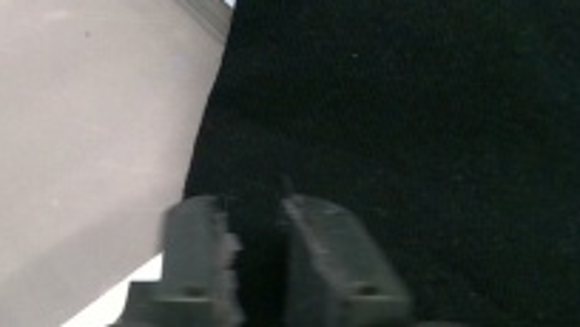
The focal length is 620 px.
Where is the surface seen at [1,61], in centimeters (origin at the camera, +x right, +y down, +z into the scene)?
(-6.4, -2.3, 13.1)

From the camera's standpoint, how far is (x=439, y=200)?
0.121m

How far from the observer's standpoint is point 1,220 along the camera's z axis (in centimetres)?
11.2

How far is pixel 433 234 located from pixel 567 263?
0.90 inches

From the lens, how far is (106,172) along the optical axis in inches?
4.89

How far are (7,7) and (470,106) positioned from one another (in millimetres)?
105

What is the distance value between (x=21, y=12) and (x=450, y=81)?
0.096m

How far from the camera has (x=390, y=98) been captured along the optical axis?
0.428 ft

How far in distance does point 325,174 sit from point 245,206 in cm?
1.8

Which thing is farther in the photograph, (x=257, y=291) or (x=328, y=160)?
(x=328, y=160)

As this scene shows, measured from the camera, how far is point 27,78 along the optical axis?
13.0 centimetres

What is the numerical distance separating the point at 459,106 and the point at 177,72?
0.061 m

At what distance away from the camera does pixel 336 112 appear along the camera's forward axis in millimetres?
129

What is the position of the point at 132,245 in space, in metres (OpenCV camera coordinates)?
(-0.031, 0.016, 0.117)

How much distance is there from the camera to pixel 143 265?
115mm

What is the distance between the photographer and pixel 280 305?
9.9 centimetres

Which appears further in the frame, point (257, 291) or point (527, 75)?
point (527, 75)

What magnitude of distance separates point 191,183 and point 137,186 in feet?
0.057

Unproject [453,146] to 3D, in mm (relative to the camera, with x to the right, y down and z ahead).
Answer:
(32, -3, 129)

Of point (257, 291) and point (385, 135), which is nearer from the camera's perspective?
point (257, 291)

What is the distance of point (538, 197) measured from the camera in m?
0.124
